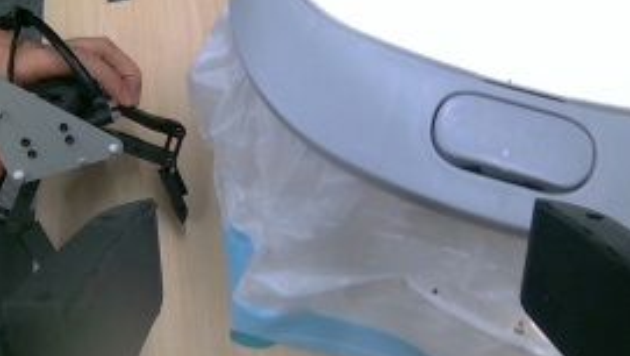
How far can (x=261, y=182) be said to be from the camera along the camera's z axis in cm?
17.1

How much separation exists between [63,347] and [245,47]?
10.5 centimetres

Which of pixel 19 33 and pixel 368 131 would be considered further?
pixel 19 33

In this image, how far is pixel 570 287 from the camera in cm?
8.5

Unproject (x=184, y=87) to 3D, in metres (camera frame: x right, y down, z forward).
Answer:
(-0.114, -0.079, 0.440)

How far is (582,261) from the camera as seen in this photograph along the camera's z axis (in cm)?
8.2

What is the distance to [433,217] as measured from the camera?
0.143 meters

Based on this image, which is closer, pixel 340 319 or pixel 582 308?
pixel 582 308

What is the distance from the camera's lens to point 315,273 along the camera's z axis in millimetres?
174

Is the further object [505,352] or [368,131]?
[505,352]

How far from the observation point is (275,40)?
5.72 inches

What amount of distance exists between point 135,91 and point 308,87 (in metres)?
0.242

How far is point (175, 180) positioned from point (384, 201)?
0.251 meters

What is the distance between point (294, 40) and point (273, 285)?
0.281 feet

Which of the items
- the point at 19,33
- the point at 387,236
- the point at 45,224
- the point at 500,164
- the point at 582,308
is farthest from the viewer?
the point at 45,224

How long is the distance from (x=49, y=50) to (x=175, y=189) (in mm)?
121

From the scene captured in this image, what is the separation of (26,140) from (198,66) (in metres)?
0.159

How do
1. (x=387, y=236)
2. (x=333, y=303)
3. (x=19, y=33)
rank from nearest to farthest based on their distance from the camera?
(x=387, y=236) → (x=333, y=303) → (x=19, y=33)

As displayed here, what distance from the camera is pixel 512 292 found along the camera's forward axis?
149 mm

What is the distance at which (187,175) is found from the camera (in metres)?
0.401

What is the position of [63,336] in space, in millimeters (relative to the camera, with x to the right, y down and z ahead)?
(-32, 20, 62)

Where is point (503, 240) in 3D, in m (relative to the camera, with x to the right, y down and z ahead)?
(0.051, 0.017, 0.139)

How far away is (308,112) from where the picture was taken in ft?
0.448
